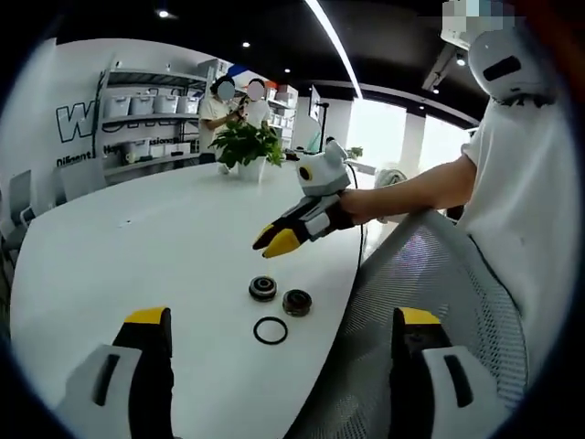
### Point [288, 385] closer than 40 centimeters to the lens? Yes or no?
Yes.

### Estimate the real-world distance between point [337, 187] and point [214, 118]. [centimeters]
About 165.2 centimeters, straight-line.

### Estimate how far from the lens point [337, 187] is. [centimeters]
I'd estimate 28.1 centimeters.

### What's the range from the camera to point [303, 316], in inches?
About 10.3 inches from the camera.

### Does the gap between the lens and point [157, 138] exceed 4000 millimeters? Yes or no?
No.

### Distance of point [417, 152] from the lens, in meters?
Close to 4.470 meters.

